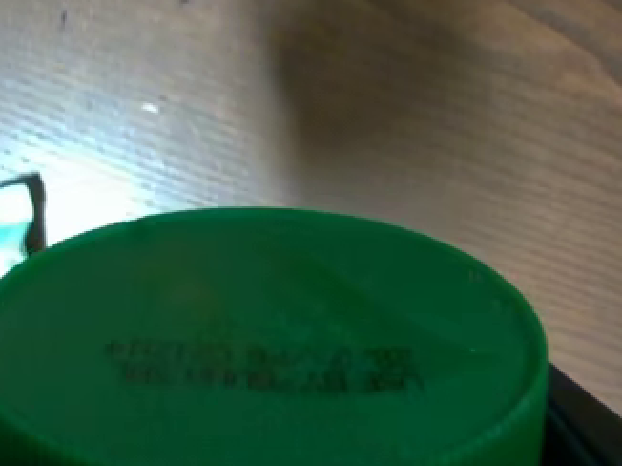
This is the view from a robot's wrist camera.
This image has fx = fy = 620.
Current distance from fingertips to the green lid?
A) 32 mm
B) 17 mm
Answer: A)
